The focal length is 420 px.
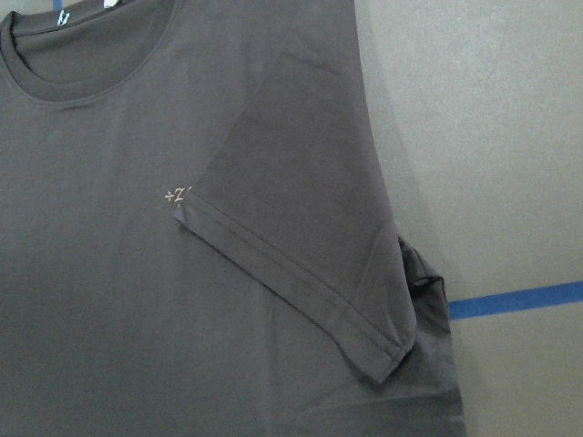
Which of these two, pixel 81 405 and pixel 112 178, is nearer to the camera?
pixel 81 405

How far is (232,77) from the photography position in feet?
1.002

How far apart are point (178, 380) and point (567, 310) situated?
0.230 m

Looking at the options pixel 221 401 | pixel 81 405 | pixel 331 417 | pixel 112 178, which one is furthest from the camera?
pixel 112 178

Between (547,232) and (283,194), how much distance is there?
5.97 inches

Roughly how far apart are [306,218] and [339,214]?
0.021 metres

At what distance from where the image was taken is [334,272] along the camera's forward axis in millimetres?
251

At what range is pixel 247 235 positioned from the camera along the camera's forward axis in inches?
10.86

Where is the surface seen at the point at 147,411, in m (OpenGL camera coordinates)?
(-0.095, -0.127, -0.276)

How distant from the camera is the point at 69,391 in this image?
0.973 ft

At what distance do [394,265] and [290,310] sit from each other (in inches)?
2.74

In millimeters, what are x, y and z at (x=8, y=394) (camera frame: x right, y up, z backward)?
(-212, -133, -313)

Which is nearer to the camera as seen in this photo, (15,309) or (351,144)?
(351,144)

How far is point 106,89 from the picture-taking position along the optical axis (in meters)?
0.342

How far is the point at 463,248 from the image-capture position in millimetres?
236

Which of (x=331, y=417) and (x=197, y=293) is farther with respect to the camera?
(x=197, y=293)

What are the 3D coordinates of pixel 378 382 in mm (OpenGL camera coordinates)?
(48, -92, -233)

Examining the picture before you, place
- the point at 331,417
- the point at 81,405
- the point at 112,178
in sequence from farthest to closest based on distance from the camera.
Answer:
the point at 112,178
the point at 81,405
the point at 331,417

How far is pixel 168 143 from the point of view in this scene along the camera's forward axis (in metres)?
0.312

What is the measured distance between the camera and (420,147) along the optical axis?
0.833 feet

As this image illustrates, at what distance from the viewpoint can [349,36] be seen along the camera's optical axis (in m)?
0.281

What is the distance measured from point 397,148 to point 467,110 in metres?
0.046

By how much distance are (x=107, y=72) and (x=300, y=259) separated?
0.230 m
